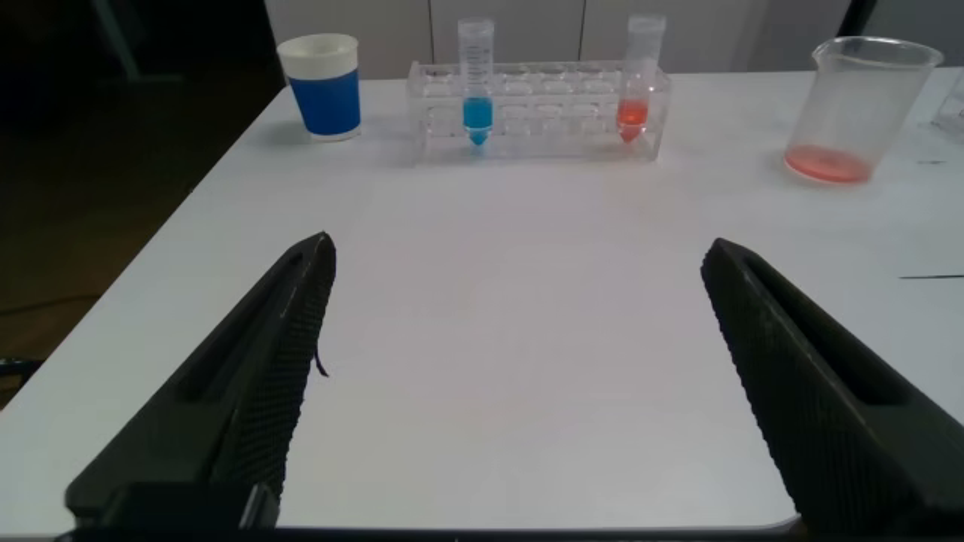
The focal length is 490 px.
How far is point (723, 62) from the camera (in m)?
1.09
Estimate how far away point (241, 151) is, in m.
0.50
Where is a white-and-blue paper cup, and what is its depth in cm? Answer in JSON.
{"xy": [312, 54], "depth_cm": 45.0}
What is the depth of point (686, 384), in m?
0.27
